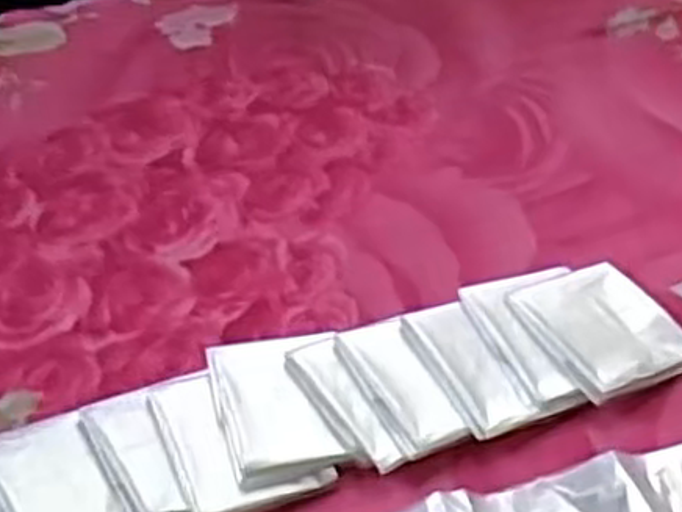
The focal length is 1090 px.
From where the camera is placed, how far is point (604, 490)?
0.454 m

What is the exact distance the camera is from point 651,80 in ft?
2.284

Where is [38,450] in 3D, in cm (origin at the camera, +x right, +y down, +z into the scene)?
(-13.4, 8.8, 51.4)

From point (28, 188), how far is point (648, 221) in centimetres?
36.7

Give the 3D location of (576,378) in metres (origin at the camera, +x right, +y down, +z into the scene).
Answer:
(0.110, 0.057, 0.501)

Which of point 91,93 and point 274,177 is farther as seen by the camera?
point 91,93

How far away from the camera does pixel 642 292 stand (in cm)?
54.2

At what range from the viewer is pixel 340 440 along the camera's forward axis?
0.500 meters

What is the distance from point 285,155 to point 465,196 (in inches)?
4.78

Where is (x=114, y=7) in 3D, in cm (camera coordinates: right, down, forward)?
(-16.5, -18.4, 84.4)

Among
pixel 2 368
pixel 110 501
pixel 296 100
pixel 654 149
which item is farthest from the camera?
pixel 296 100

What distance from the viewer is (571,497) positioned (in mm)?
456

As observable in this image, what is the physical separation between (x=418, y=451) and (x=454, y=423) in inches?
0.83

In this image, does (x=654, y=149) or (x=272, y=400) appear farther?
(x=654, y=149)

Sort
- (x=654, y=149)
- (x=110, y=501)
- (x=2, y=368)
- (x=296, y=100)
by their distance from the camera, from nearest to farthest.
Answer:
(x=110, y=501) < (x=2, y=368) < (x=654, y=149) < (x=296, y=100)

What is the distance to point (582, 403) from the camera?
500 mm

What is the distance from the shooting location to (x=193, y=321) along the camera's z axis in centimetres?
58.5

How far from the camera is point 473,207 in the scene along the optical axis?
62.3 cm

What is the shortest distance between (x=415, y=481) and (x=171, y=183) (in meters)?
0.273

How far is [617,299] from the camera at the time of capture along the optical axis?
0.538m

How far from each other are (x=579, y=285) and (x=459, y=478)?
0.128 meters

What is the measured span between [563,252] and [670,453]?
0.149m

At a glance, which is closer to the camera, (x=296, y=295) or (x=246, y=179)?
(x=296, y=295)
